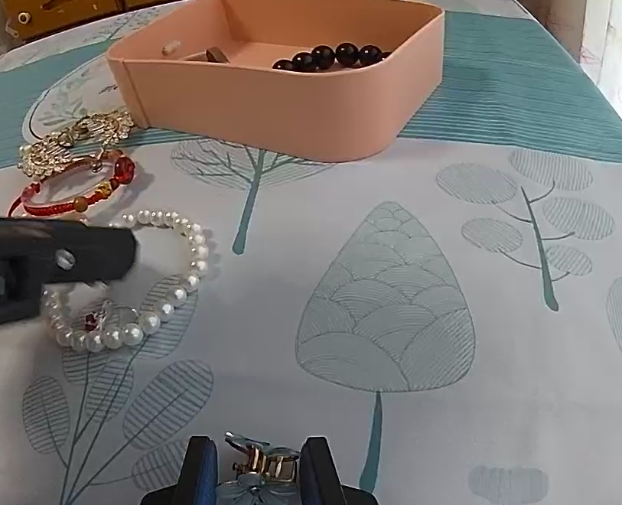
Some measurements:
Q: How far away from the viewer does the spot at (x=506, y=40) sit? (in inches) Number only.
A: 12.8
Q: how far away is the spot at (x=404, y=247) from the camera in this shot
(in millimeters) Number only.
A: 177
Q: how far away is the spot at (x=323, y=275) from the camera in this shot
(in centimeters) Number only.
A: 17.1
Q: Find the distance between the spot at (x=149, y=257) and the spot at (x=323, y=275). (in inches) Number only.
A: 2.9
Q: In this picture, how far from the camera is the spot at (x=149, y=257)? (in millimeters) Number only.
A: 187
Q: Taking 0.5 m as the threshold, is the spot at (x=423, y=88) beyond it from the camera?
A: No.
